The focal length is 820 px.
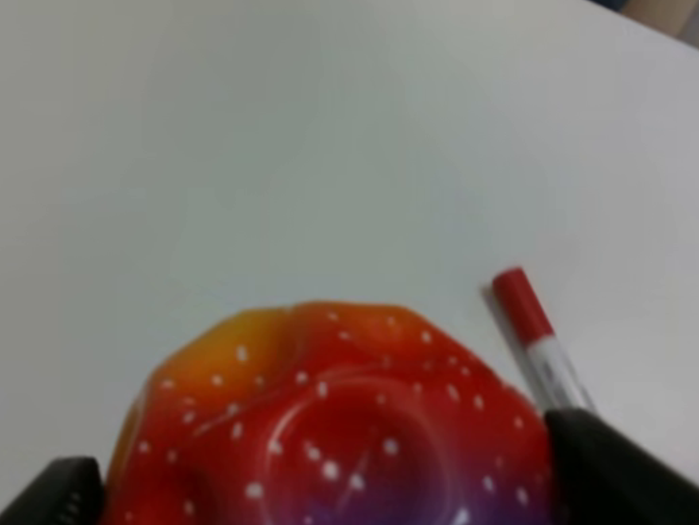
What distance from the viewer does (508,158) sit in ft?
1.343

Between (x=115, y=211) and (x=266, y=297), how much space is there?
0.269ft

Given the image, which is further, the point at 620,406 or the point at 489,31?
the point at 489,31

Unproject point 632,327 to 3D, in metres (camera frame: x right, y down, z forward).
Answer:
(0.128, 0.029, 0.379)

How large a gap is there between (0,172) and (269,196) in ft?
0.411

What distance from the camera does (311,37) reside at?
427 millimetres

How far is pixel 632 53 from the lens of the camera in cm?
44.4

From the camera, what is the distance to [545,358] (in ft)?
1.147

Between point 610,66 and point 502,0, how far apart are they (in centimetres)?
6.8

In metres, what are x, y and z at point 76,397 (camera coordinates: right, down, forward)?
(-0.114, 0.056, 0.341)

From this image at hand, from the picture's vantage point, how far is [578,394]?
34.2 cm

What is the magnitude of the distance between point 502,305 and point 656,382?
0.074m

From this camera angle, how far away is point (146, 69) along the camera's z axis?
409 millimetres

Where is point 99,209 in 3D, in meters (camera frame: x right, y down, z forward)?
(-0.116, -0.024, 0.376)

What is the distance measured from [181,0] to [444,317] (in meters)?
0.217

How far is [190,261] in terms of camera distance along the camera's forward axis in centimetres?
37.1

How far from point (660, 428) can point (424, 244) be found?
0.128m

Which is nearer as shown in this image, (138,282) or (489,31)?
(138,282)

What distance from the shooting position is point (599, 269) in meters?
0.390

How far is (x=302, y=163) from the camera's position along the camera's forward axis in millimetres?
397
